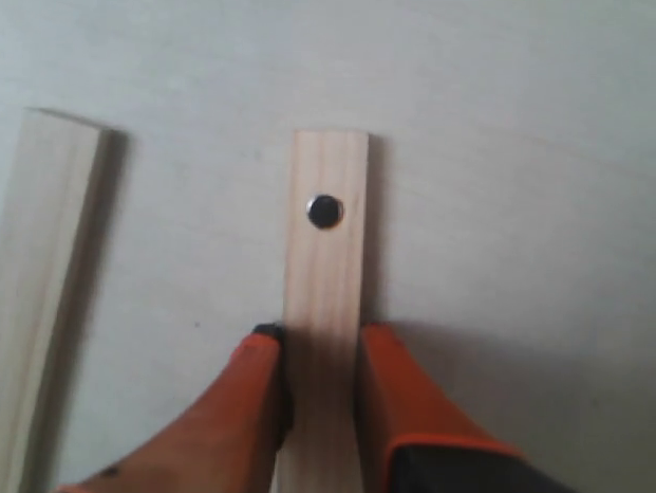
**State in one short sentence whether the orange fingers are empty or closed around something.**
The orange fingers are closed around something.

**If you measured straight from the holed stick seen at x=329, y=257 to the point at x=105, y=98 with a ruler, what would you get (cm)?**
5.5 centimeters

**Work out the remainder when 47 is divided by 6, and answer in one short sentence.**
The remainder is 5.

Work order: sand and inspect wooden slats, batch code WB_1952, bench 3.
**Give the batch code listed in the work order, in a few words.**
Batch code WB_1952

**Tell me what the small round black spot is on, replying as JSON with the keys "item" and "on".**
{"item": "small round black spot", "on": "wooden stick"}

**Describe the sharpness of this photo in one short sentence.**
The photo is soft and somewhat blurry.

